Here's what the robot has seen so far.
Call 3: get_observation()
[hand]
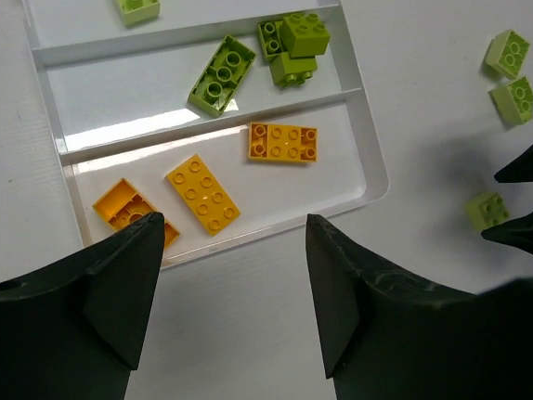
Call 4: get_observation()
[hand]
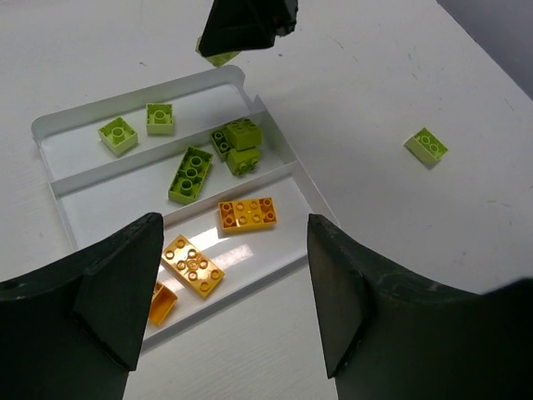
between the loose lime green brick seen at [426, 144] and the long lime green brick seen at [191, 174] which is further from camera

The loose lime green brick.

